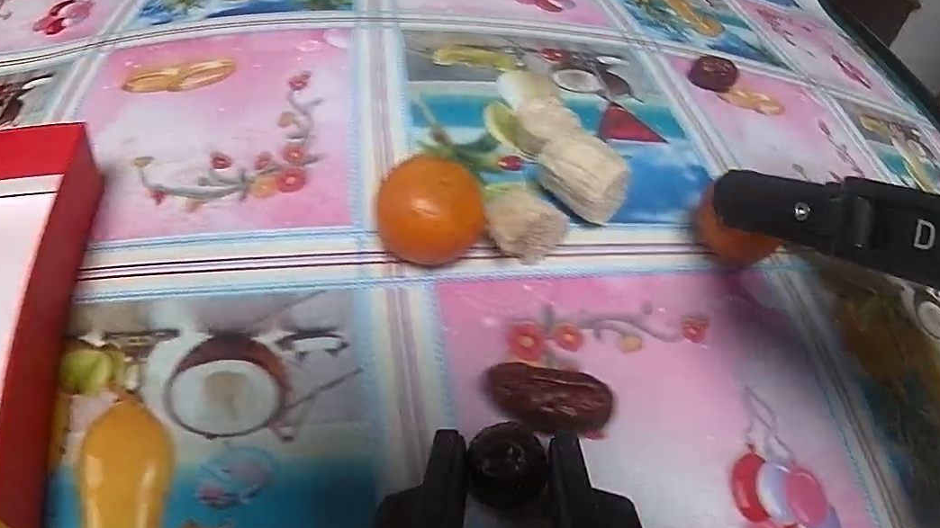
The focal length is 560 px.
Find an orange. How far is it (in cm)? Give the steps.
Pixel: (429, 201)
Opposite edges: (430, 155), (430, 265)
Apparent span = 265 − 155 = 110 px
Physical span ≈ 3.1 cm
Distance = focal length × physical span ÷ apparent span = 560 × 3.1 ÷ 110 = 15.8 cm
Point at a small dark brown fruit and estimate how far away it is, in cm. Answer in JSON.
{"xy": [510, 469], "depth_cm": 11.7}
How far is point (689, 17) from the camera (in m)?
0.335
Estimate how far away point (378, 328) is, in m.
0.147
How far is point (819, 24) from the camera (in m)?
0.441
